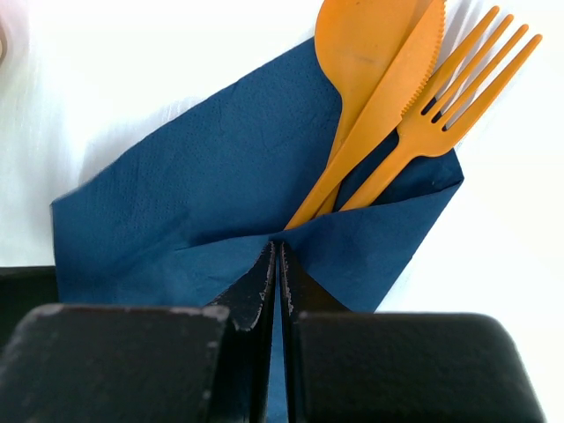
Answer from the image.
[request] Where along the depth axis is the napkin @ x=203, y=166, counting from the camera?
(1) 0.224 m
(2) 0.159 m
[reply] (2)
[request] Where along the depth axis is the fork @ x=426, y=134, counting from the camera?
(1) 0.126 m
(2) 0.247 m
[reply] (1)
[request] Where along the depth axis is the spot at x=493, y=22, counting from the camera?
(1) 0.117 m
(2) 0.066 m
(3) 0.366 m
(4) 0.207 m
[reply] (1)
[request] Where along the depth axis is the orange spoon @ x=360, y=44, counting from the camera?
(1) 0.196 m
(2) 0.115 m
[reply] (2)
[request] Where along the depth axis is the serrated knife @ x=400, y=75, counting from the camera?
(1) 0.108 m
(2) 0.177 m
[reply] (1)
